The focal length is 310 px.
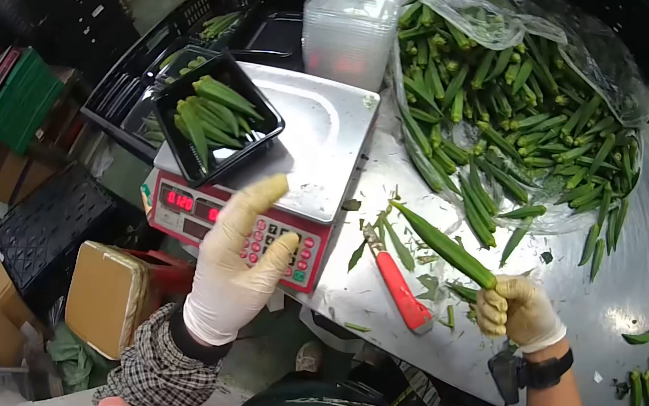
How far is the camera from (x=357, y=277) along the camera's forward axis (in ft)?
1.494

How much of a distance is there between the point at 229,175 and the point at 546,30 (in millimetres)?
614

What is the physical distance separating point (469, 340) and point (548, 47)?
58.6 centimetres

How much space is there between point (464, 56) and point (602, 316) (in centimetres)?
58.4

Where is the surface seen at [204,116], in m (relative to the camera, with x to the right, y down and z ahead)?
(-0.179, -0.131, 0.422)

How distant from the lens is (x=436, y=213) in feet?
1.593

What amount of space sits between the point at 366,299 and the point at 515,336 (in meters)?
0.231

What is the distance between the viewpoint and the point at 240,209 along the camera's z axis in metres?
0.230

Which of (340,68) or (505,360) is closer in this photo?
(505,360)

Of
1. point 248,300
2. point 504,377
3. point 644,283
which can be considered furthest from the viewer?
point 644,283

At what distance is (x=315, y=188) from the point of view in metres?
0.397

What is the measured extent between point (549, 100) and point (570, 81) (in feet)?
0.311

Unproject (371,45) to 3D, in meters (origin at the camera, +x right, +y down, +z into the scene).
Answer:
(0.070, -0.264, 0.460)

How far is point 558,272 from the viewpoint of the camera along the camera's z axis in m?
0.443

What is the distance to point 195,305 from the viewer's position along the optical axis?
0.216m

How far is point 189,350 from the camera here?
24.9 centimetres

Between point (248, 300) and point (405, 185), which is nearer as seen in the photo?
point (248, 300)

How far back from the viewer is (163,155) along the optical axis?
422mm

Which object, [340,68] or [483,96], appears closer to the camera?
[483,96]

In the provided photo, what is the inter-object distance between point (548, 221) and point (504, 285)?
31.1 cm

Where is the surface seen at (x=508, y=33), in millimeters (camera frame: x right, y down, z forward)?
(292, -296, 391)

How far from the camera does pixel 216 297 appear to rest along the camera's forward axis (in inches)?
8.26

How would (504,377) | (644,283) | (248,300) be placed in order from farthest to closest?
(644,283)
(504,377)
(248,300)
